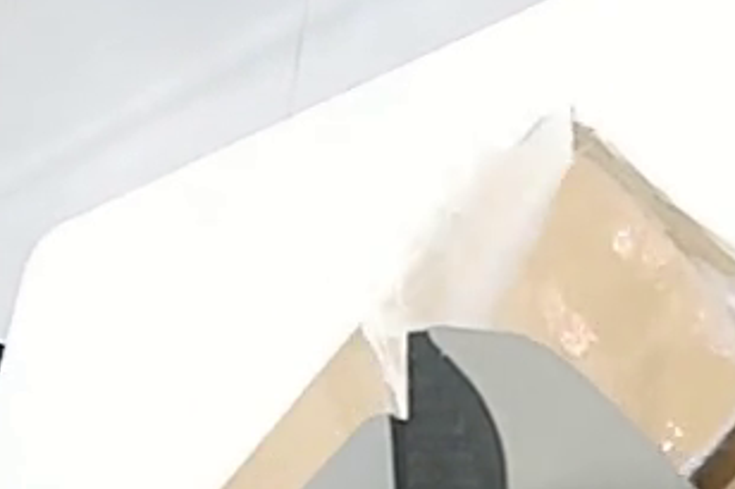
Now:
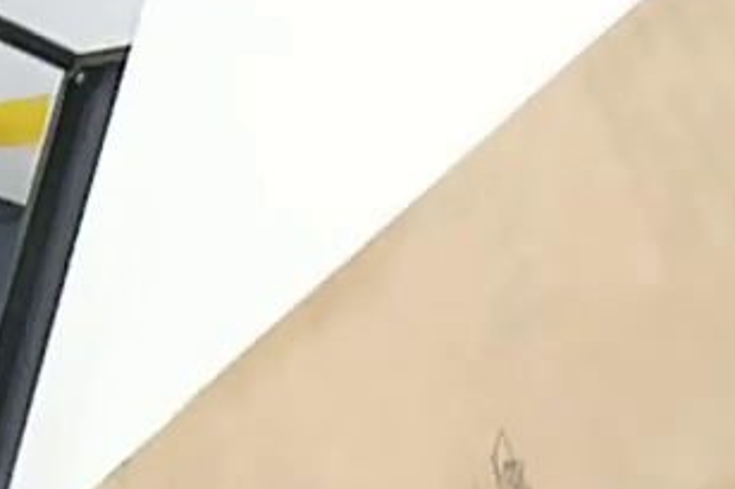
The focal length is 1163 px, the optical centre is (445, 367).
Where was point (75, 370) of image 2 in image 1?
out of view
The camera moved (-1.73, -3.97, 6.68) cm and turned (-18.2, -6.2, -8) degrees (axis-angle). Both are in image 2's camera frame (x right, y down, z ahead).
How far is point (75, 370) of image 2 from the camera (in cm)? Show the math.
Match in image 1: out of view, so can't triangulate
Depth by eye ≈ 63.7 cm
